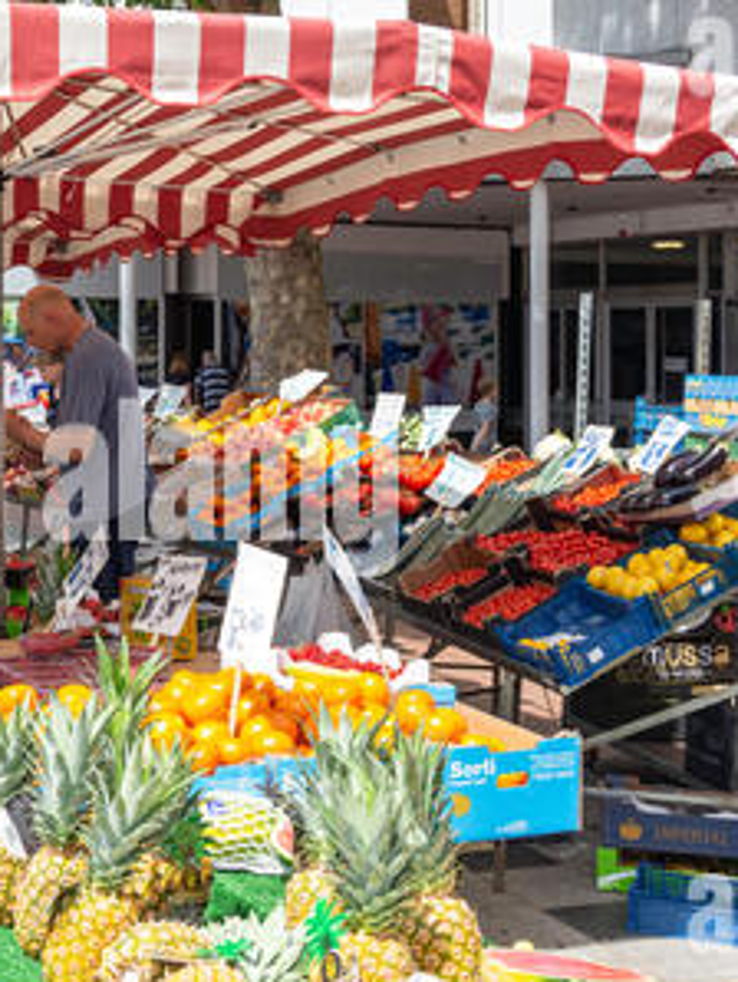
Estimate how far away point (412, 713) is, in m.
3.826
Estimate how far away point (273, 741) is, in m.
3.574
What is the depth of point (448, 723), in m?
3.750
